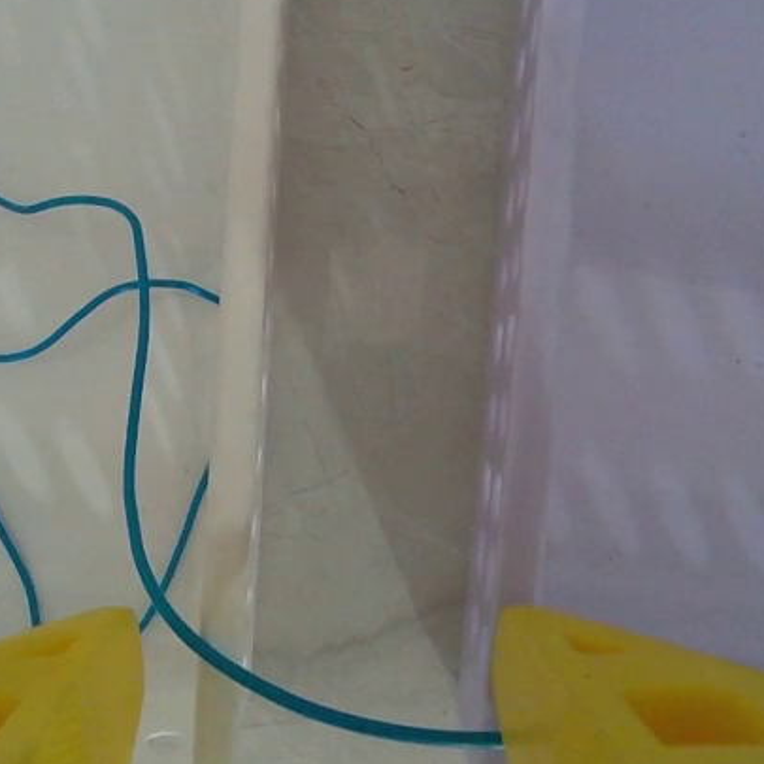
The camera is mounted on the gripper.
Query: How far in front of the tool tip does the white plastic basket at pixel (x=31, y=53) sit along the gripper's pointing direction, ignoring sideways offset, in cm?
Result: 12.7 centimeters
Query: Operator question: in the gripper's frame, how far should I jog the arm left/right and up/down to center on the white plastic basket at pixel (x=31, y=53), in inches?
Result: Left 2.7 inches; up 2.4 inches
